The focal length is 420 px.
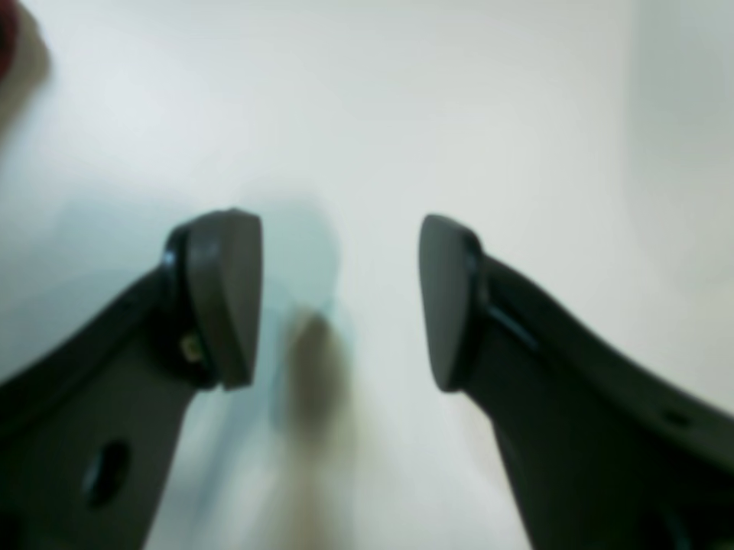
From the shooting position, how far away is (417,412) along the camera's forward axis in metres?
0.144

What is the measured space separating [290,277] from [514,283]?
8.1cm

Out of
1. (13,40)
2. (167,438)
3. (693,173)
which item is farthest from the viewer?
(693,173)

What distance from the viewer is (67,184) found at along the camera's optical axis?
13.2 centimetres

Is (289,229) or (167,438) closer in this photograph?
(167,438)

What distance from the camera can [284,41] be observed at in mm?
154

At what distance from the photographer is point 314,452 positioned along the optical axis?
0.136 metres

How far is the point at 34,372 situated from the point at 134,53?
13.0 cm

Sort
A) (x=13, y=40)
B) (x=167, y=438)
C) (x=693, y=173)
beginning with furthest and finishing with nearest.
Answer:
(x=693, y=173) → (x=13, y=40) → (x=167, y=438)

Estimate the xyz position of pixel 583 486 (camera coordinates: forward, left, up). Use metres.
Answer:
(0.063, -0.031, -0.031)

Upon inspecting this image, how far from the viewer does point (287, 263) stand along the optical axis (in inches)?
5.65

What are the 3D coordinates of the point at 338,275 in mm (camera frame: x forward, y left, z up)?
(146, 10, 0)

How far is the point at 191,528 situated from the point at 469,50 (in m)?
0.196

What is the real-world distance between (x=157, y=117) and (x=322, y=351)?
0.327 feet

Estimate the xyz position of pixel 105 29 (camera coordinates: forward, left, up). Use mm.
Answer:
(142, 93, 87)

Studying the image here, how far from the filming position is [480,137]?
0.164m

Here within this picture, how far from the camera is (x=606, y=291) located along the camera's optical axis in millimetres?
164

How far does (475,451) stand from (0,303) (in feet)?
0.531

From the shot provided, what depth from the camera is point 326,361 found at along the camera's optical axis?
14.1 cm

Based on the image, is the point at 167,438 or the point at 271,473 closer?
the point at 167,438

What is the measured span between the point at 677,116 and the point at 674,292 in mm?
75

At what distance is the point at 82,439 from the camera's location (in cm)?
5.8

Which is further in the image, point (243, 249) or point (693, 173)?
point (693, 173)
